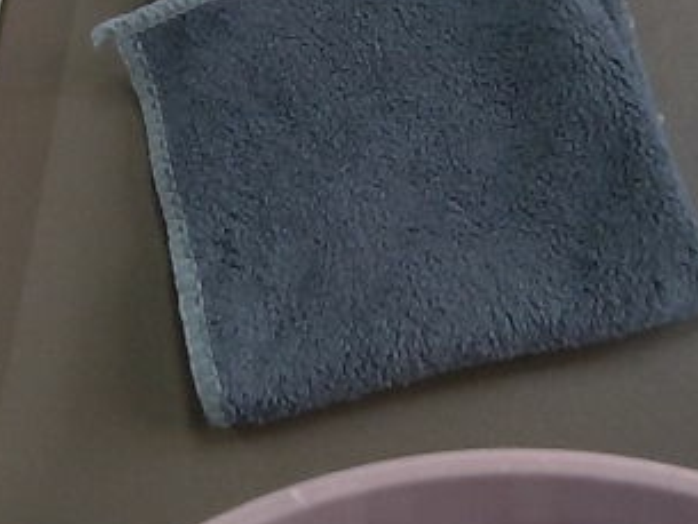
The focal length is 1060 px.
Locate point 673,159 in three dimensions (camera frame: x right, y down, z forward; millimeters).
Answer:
(81, -26, 261)

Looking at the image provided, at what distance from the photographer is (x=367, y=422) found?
0.819 ft

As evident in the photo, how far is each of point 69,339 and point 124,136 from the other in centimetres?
5.6

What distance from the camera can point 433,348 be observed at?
24.1cm

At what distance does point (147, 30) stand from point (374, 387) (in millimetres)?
112

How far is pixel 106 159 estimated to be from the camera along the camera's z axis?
0.282m

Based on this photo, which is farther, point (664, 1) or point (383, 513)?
point (664, 1)

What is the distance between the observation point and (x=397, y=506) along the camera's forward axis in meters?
0.171

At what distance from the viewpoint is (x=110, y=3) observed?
298mm

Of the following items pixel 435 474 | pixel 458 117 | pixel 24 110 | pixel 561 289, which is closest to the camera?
pixel 435 474

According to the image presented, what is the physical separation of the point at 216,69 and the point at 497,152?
0.077 m

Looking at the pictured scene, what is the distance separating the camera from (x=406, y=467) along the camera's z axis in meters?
0.170

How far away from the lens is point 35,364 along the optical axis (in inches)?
10.47

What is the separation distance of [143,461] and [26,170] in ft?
0.282

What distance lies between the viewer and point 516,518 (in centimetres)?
17.2

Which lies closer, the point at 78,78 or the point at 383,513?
the point at 383,513

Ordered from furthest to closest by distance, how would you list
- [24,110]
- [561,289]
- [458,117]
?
[24,110] → [458,117] → [561,289]

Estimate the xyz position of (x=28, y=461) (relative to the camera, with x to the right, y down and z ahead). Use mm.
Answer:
(-77, 48, 259)

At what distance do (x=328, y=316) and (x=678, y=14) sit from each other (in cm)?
12.3

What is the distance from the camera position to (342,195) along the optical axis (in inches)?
10.20

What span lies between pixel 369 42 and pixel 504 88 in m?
0.038

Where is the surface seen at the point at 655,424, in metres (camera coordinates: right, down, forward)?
(0.070, 0.037, 0.240)
